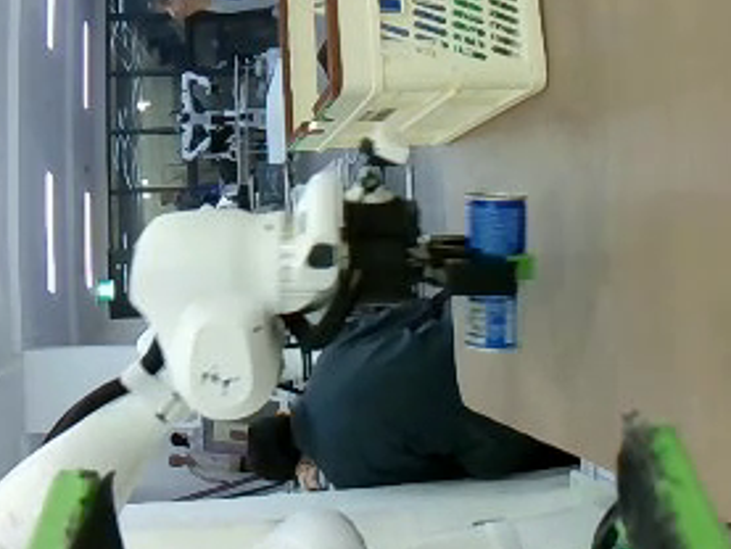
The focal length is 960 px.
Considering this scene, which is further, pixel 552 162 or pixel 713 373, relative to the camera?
pixel 552 162

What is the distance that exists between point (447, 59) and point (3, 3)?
14.450 ft

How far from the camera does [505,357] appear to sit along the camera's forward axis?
1.047 meters

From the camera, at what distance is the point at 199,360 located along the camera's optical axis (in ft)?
2.535

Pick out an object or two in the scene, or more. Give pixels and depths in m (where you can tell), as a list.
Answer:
- blue can (494, 223)
- Shopping basket (420, 3): 0.835 m

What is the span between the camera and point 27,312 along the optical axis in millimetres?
4857

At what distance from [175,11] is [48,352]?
1978 mm

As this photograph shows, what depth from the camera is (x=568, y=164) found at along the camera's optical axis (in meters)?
0.836

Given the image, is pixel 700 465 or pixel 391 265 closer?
pixel 700 465

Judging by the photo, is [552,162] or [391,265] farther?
[552,162]

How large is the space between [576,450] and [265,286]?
32.9 cm

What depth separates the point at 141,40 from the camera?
504.1 centimetres

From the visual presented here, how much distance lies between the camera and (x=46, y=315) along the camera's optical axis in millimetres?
4906

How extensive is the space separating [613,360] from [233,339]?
31.4 cm

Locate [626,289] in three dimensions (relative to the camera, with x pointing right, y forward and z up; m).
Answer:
(0.208, 0.741, -0.013)

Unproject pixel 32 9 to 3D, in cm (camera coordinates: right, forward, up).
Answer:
(-179.7, 476.9, 140.3)

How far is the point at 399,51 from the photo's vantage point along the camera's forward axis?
32.70 inches

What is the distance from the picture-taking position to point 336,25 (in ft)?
2.685
